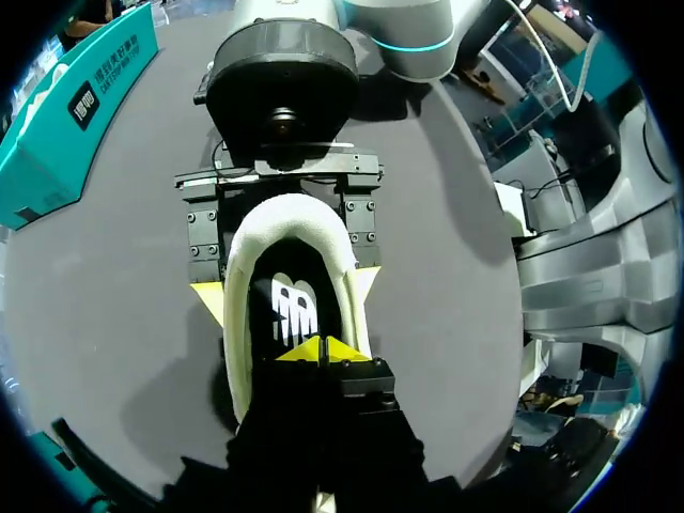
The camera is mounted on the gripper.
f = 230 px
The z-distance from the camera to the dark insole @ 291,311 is 140mm.
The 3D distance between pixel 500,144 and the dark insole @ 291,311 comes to 2459mm.
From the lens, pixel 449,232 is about 244mm away.
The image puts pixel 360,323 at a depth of 106mm.
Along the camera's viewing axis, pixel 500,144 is 1562mm out.
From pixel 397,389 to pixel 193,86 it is 457mm.
